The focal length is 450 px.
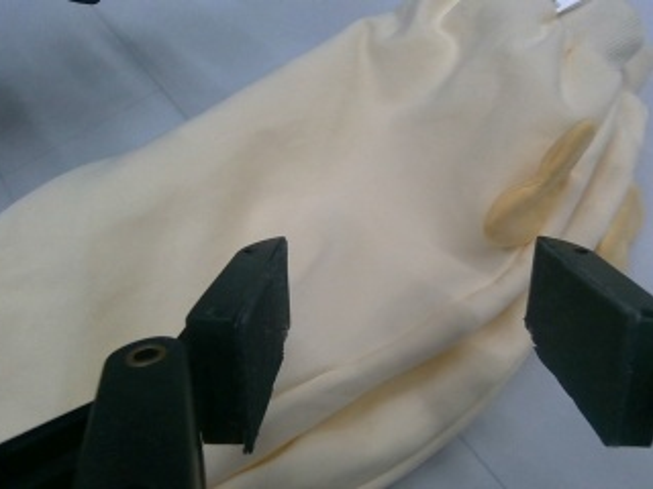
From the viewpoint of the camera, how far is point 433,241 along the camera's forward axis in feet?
0.55

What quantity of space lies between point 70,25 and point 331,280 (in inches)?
10.72

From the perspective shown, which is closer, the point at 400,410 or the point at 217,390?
the point at 217,390

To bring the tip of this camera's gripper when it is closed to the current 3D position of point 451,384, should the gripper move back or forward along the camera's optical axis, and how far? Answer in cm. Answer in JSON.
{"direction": "forward", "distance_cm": 3.1}

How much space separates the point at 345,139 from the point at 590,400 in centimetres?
15.1

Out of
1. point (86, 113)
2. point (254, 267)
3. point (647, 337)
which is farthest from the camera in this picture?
point (86, 113)

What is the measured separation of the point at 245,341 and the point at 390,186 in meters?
0.13

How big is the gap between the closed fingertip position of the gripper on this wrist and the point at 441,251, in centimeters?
5.7

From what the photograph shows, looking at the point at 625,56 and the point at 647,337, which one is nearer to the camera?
the point at 647,337

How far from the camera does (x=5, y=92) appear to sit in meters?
0.28

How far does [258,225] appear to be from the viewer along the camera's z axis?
0.18m

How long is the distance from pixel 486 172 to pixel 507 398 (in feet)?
0.26

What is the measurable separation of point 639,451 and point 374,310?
3.76 inches

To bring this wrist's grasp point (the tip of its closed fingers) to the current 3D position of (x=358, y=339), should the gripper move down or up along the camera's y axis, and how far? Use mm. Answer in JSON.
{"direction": "down", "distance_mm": 26}

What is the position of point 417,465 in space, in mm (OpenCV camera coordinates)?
(28, 69, 135)

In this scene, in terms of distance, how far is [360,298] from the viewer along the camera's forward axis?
158 mm

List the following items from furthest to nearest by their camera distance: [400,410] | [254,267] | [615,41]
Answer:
[615,41], [400,410], [254,267]

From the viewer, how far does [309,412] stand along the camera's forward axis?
0.14 meters

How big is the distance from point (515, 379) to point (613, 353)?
0.288ft

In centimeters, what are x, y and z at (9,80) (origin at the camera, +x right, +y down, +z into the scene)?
(-19.0, -9.9, 28.5)

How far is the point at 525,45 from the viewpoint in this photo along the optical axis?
15.9 centimetres

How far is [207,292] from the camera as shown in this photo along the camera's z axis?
0.08 m

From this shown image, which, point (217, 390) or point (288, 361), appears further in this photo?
point (288, 361)

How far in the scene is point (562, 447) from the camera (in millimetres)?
135

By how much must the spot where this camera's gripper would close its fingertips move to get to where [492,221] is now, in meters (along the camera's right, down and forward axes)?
(0.033, -0.014, 0.025)

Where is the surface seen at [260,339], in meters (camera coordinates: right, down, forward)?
(-0.011, 0.016, 0.078)

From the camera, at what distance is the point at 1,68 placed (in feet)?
0.96
